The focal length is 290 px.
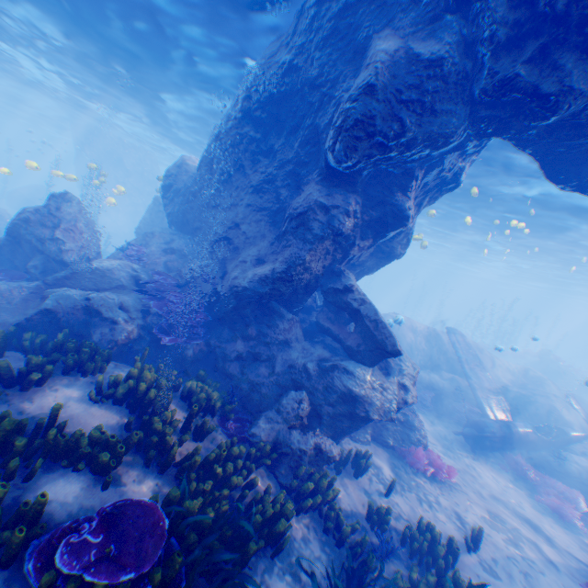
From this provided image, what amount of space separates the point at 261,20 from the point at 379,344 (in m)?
11.5

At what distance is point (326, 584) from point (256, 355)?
18.0 ft

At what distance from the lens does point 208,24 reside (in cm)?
1109

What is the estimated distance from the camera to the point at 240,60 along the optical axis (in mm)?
12742

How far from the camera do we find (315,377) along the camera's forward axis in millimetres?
8383

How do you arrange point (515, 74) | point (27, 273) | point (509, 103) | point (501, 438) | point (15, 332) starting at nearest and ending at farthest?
point (515, 74), point (509, 103), point (15, 332), point (27, 273), point (501, 438)

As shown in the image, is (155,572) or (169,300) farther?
(169,300)

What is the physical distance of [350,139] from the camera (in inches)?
271

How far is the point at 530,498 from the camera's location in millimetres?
11570

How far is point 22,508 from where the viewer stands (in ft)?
11.9

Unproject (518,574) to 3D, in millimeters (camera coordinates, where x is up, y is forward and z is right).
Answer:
(-6701, 7020, 5363)

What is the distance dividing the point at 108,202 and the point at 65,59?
8.84 metres

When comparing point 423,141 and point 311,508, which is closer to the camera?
point 311,508

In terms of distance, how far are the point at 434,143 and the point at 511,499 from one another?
42.1 feet

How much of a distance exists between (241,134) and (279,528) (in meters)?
11.6

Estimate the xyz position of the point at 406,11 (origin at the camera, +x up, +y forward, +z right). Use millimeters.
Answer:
(6614, 6883, 2635)

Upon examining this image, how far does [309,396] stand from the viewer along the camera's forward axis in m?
8.26

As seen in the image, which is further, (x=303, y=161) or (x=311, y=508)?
(x=303, y=161)

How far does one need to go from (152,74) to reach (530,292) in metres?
82.4

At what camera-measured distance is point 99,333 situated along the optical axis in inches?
308

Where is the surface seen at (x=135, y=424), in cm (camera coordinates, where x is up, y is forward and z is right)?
(-261, 586, -316)

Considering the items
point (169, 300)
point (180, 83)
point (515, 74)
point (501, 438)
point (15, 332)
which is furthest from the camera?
point (180, 83)

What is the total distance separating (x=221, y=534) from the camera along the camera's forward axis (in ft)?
15.1
